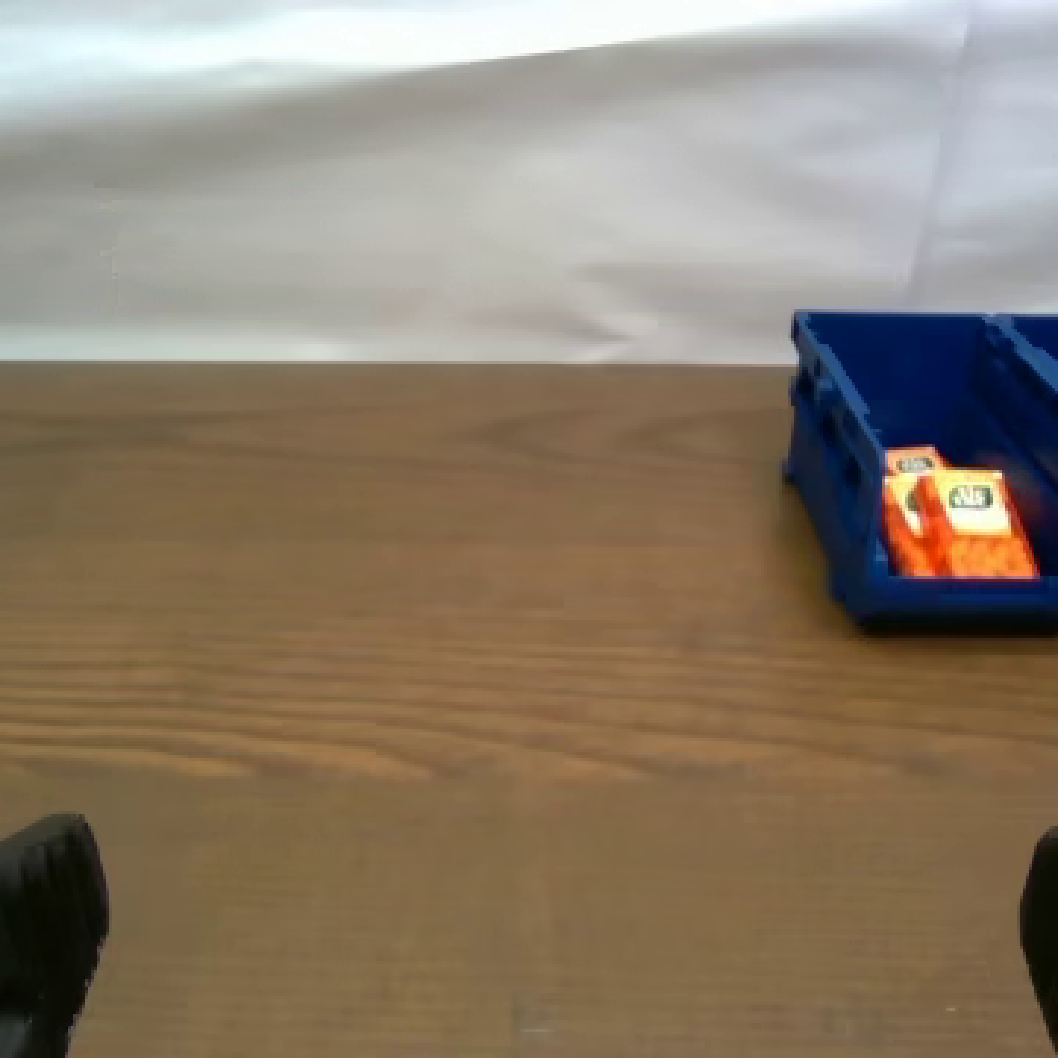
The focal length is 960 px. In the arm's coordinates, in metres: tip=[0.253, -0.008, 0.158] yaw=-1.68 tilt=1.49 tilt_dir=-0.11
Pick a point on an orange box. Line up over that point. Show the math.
Orange box: at (971, 524)
Where the gripper would land: below the picture
Offset right in the picture ~ 0.158 m
Offset up in the picture ~ 0.275 m
Picture right, in the arm's axes = (cos(yaw), sin(yaw)) = (cos(-1.68), sin(-1.68)) = (-0.109, -0.994)
Picture up, in the arm's axes = (-sin(yaw), cos(yaw)) = (0.994, -0.109)
Move = offset right * picture right + offset up * picture up = 0.158 * (-0.109, -0.994) + 0.275 * (0.994, -0.109) = (0.256, -0.187) m
Goal = tip + move = (0.253, -0.008) + (0.256, -0.187) = (0.509, -0.195) m
Distance to move = sqrt(0.256**2 + (-0.187)**2) = 0.317 m
Lined up before moving (within 0.02 m)? 0.317 >= 0.02, so no
